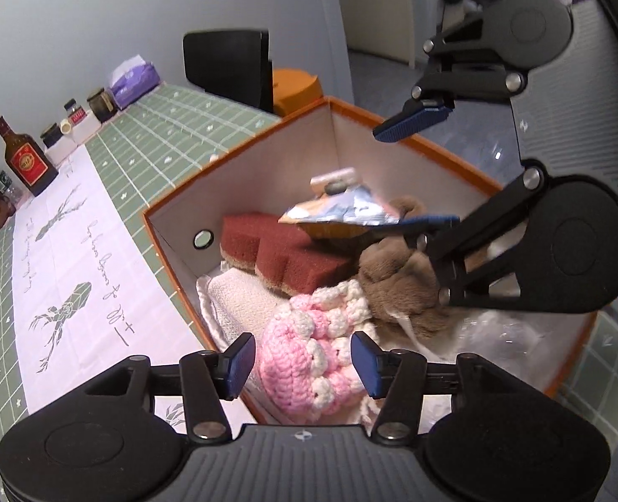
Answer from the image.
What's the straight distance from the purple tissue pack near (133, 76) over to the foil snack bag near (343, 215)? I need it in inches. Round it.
Roughly 34 inches in a straight line.
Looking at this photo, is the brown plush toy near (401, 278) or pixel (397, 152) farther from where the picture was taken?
The farther one is pixel (397, 152).
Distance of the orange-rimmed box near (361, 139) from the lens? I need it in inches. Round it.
About 12 inches.
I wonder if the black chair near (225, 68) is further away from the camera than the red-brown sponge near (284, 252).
Yes
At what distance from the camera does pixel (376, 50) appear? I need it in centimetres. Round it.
I'd say 213 centimetres.
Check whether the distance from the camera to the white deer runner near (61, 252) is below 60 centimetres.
Yes
